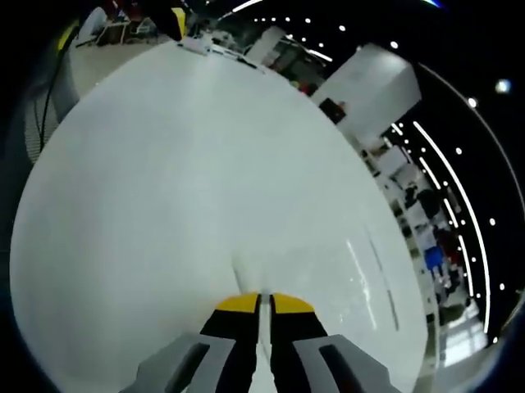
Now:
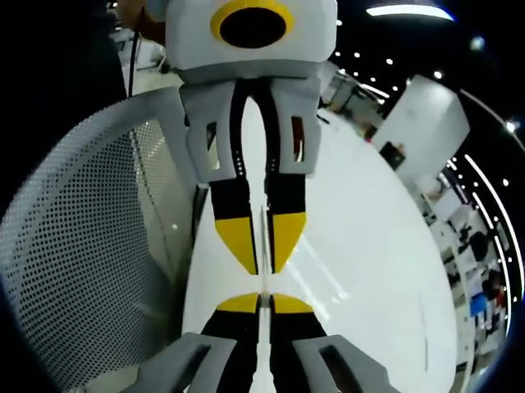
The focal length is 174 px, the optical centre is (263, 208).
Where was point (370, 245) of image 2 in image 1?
[282, 158]
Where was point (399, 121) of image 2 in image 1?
[340, 82]
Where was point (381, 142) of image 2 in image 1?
[320, 98]
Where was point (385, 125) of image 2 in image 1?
[326, 84]
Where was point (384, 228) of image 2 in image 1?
[308, 151]
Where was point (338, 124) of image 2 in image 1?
[269, 74]
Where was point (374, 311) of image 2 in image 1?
[293, 243]
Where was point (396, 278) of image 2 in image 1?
[330, 206]
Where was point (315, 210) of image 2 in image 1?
[196, 111]
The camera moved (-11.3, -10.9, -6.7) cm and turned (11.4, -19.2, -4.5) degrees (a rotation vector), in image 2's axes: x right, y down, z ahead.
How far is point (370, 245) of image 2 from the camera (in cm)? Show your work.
Match in image 1: (282, 158)
Lens distortion: too large to triangulate
Estimated depth ≈ 33.9 cm
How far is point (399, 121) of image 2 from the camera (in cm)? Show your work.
Match in image 1: (340, 82)
Lens distortion: too large to triangulate
Estimated depth ≈ 172.4 cm
